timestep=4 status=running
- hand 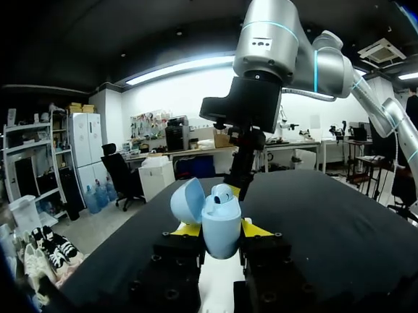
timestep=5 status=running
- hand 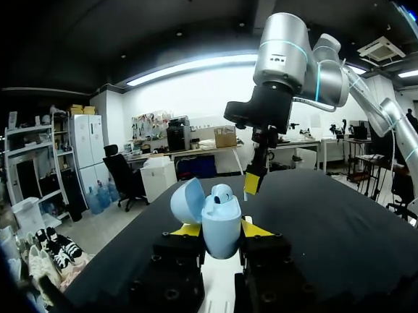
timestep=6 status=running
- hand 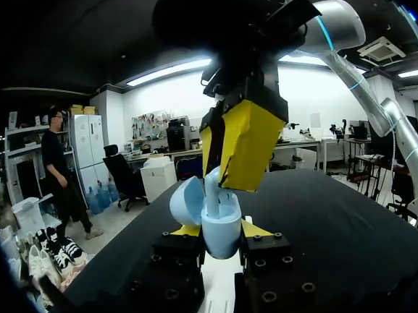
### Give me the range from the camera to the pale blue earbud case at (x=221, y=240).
Approx. 0.08 metres

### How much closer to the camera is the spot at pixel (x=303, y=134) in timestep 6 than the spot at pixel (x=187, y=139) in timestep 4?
0.70 metres

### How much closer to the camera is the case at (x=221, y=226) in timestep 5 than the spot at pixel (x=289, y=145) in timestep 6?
1.96 metres

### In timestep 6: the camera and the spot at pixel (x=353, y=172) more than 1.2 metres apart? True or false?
True

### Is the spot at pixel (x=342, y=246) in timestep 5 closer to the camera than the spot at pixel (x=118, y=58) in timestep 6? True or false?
True

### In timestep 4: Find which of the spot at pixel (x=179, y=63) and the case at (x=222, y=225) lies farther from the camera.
The spot at pixel (x=179, y=63)

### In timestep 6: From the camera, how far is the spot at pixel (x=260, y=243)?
Approx. 0.07 metres

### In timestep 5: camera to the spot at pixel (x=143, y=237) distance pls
Approx. 0.29 metres

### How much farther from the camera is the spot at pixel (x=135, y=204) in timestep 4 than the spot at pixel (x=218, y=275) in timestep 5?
2.23 metres

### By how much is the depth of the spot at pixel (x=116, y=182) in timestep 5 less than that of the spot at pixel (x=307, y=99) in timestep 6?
0.40 metres

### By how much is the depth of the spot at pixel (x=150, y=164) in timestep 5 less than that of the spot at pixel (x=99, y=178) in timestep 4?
0.43 metres

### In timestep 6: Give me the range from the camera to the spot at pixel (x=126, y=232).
Approx. 0.32 metres

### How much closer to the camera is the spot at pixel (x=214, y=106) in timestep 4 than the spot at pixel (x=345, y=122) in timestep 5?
1.93 metres

